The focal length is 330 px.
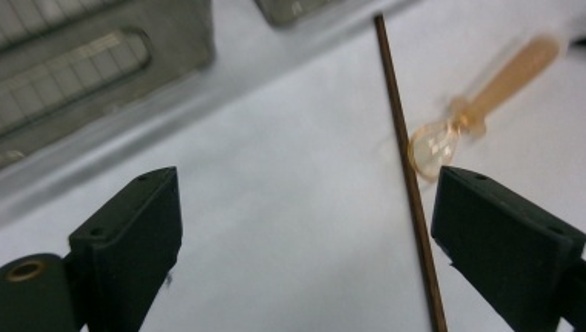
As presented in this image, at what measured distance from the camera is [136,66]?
0.140m

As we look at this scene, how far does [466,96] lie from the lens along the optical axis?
0.205m

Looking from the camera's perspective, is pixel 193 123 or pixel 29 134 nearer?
pixel 29 134

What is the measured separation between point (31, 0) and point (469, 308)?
28.9 centimetres

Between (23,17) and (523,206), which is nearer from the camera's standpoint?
(523,206)

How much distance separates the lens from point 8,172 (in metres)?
0.156

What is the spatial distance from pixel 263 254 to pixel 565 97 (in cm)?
21.3

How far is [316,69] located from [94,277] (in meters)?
0.161

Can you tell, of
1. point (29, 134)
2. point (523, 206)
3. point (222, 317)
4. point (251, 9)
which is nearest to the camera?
point (523, 206)

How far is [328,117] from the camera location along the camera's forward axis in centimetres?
18.9

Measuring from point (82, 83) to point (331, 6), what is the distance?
144mm

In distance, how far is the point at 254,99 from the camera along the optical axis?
0.184 meters

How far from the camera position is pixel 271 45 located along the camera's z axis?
19.1cm

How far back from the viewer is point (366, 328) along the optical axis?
0.173 metres

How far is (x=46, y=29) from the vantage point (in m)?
0.097

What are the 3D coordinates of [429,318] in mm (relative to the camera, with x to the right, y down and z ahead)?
(72, 81, 180)

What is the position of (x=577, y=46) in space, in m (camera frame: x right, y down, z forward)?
(0.183, -0.077, 0.220)

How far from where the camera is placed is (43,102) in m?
0.125

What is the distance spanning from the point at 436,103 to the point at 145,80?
16.2 cm

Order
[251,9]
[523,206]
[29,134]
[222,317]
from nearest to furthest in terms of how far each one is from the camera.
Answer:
[523,206], [29,134], [222,317], [251,9]

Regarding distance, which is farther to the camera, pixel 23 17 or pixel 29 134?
pixel 23 17

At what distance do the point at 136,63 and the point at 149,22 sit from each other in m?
0.026

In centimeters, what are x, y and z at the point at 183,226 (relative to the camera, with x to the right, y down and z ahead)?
(-5.5, 3.1, 16.7)
